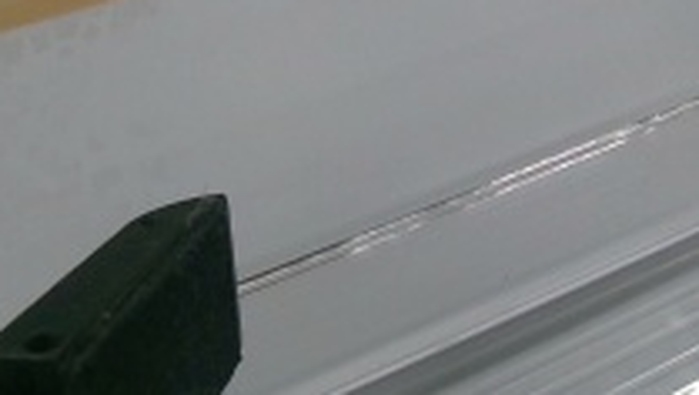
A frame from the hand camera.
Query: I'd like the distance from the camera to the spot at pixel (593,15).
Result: 320 millimeters
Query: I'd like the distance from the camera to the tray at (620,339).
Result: 227 millimeters
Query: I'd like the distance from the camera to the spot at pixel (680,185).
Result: 259 millimeters
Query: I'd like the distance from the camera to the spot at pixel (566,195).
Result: 264 millimeters
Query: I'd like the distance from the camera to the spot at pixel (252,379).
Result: 241 millimeters
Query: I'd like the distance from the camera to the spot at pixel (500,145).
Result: 283 millimeters
